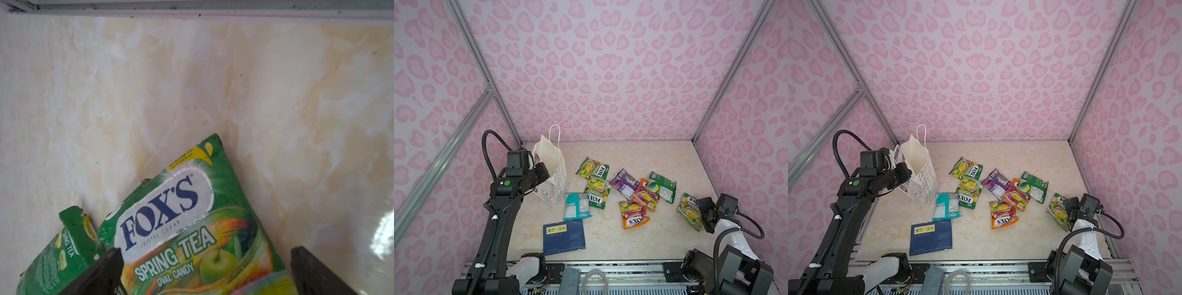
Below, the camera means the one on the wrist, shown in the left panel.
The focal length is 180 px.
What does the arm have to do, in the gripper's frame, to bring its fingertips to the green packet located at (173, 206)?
left 0.021 m, then up 0.005 m, then forward 0.033 m
